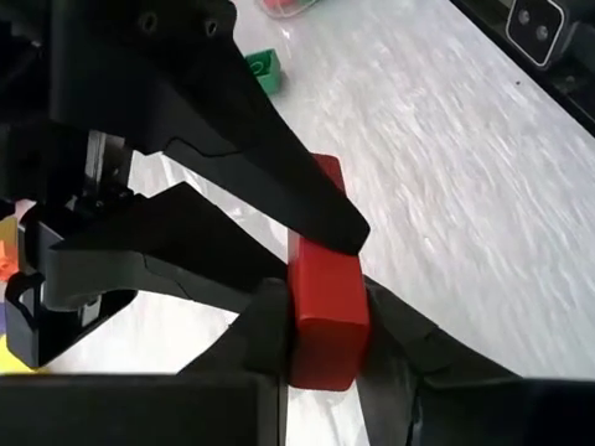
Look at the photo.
Is it the case that point (79, 87) is closer to the camera than point (554, 98)?
Yes
Is it the case that point (160, 71) is closer to the camera than point (501, 99)?
Yes
Is it the case that point (229, 99) is closer to the camera than point (329, 66)?
Yes
Depth reading at point (242, 238), in inches? Round it. Tell me briefly.
Point (242, 238) lies at roughly 5 inches from the camera.
Let me check the distance from point (229, 99) to point (554, 98). (Unit: inches) Round it. Tell me briefly.
The actual distance between point (229, 99) and point (554, 98) is close to 10 inches.
